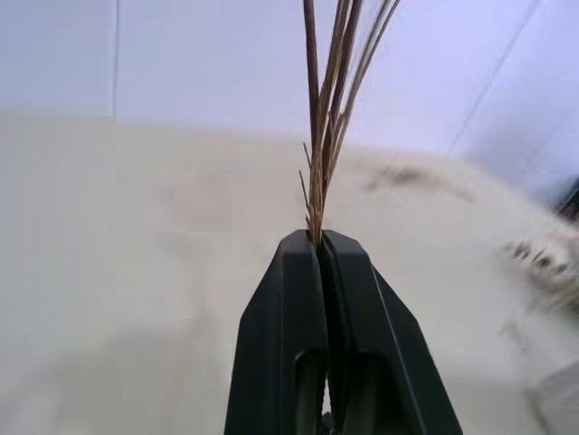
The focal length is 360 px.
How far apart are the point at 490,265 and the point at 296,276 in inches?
17.52

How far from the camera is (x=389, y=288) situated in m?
0.072

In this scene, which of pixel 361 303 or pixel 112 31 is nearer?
pixel 361 303

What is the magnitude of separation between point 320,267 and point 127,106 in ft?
1.807

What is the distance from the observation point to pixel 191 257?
308 millimetres

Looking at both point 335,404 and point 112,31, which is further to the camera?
point 112,31

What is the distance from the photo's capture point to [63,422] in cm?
18.7

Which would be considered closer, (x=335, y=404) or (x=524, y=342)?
(x=335, y=404)

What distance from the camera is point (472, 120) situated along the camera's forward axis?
31.48 inches

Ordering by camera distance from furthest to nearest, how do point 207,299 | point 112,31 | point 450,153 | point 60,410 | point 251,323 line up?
point 450,153 → point 112,31 → point 207,299 → point 60,410 → point 251,323

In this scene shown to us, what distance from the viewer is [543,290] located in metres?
0.423

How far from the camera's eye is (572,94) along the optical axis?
828 millimetres

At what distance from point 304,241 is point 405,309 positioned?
2.7cm

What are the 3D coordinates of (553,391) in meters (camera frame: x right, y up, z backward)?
(0.214, -0.139, -0.285)

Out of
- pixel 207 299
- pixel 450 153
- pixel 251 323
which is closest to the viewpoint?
pixel 251 323

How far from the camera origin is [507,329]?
0.352 meters

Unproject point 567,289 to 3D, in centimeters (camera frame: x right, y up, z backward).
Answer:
(34.7, -8.8, -43.8)

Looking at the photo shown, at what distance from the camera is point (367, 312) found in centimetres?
6.5

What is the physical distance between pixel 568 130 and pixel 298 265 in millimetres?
1111

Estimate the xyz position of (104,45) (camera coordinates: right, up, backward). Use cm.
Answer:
(-25.0, 23.5, -48.1)

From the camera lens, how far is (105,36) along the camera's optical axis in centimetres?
47.5

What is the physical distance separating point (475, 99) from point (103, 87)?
718mm

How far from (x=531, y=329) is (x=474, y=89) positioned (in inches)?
22.19
